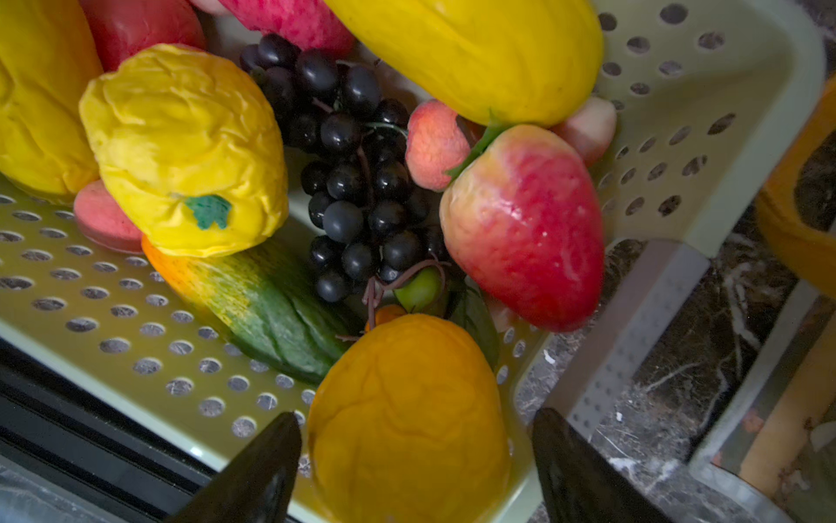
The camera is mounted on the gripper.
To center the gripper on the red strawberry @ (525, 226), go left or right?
The red strawberry @ (525, 226)? right.

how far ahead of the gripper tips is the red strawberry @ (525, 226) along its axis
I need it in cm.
About 2.9 centimetres, forward only.

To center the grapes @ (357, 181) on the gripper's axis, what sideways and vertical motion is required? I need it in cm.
Move 2.6 centimetres left and 5.7 centimetres up.

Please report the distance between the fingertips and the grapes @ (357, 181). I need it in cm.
Approximately 9.7 centimetres.

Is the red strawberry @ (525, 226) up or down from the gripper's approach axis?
It's up in the gripper's frame.

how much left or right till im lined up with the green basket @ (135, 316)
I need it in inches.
Around 5.0 inches left.

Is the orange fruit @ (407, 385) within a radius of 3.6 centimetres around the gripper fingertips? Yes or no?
Yes

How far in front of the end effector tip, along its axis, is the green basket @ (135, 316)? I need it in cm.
Approx. 4.7 centimetres.

